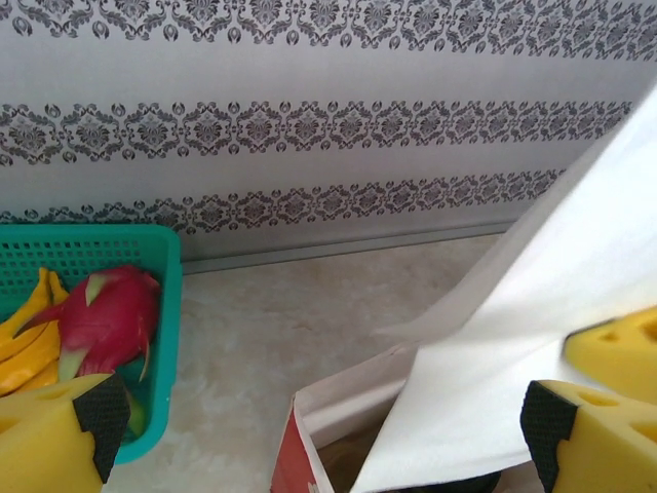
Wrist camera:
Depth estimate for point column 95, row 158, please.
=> Around 44.8 cm.
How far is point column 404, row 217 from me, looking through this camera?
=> Around 69.4 cm.
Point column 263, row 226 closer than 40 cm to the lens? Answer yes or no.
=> No.
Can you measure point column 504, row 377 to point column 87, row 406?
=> Around 14.4 cm.
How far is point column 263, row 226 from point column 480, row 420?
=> Around 47.3 cm.
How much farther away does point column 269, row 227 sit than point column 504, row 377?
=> Around 45.4 cm.
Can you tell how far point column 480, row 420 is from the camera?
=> Around 17.4 cm.
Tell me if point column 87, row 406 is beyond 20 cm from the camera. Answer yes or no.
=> No.
